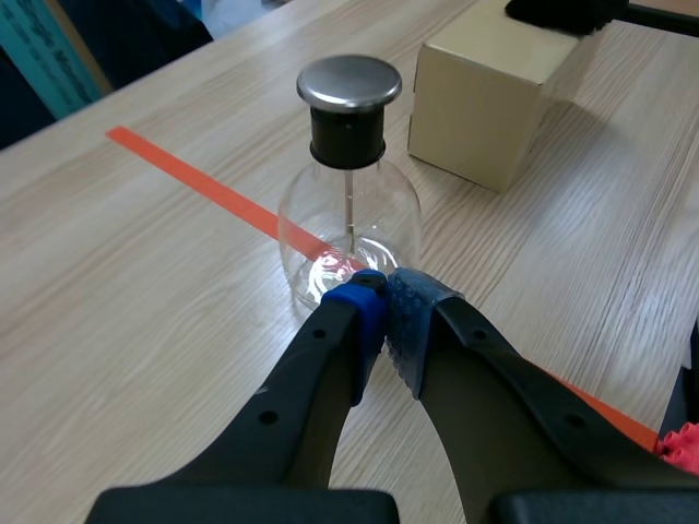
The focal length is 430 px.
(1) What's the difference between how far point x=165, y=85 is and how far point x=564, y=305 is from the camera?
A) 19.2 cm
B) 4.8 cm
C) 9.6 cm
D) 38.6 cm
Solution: A) 19.2 cm
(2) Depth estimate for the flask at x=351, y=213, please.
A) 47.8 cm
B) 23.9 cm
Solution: B) 23.9 cm
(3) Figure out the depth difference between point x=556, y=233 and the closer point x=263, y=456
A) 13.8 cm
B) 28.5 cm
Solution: B) 28.5 cm
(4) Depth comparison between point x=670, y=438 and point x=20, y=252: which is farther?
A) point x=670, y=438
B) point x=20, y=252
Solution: B) point x=20, y=252
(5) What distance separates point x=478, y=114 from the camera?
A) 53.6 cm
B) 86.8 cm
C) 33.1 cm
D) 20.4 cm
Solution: C) 33.1 cm
